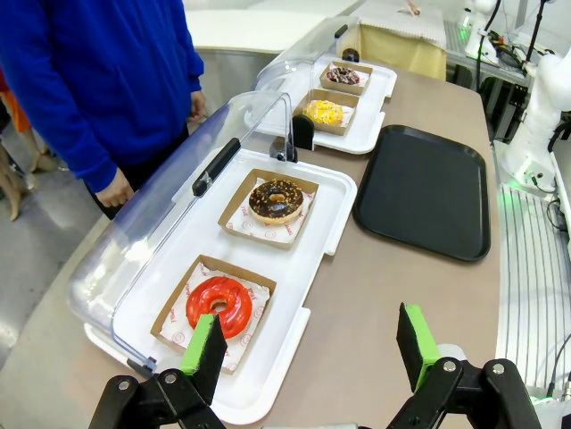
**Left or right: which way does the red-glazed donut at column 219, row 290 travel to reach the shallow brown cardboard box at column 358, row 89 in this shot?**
right

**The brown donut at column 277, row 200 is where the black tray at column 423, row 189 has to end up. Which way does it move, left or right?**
left

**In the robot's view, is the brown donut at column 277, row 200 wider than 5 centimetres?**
yes

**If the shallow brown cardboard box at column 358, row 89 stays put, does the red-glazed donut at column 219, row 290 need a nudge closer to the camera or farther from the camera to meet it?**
farther

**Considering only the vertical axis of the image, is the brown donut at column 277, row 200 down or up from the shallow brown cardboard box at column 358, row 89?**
down

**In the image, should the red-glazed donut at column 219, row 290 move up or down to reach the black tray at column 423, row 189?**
up

